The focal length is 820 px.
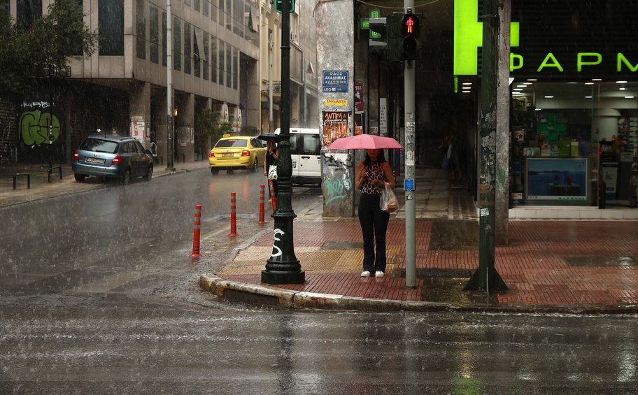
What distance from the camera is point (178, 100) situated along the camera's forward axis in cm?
5312

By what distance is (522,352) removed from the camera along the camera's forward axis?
6898mm

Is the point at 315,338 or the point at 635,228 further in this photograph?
the point at 635,228

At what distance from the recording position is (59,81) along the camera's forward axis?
39406 mm

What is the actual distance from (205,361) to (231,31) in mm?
57942

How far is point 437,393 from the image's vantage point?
5621mm

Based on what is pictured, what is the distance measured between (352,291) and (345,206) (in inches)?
342

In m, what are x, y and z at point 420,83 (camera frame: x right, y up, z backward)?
(4.71, 5.32, -38.19)

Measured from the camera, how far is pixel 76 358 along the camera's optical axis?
6637mm

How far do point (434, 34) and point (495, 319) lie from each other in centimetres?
1819

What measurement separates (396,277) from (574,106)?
8063mm

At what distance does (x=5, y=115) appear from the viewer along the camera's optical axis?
131 feet

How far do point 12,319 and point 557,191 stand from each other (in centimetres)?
1230

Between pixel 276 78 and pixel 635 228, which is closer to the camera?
pixel 635 228

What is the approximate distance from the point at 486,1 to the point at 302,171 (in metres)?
16.4

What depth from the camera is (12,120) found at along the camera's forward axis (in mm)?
40875

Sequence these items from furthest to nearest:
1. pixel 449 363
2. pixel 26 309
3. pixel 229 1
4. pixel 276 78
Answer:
pixel 276 78 > pixel 229 1 > pixel 26 309 > pixel 449 363

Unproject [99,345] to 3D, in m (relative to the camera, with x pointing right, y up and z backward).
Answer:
(-1.91, -1.29, -7.14)

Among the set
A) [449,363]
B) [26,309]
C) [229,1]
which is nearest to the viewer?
[449,363]

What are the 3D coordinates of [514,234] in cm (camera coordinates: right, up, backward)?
(361, -68, -1512)

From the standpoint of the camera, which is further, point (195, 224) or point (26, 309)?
point (195, 224)

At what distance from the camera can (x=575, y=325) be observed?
820 centimetres

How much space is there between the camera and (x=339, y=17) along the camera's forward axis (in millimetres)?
18250
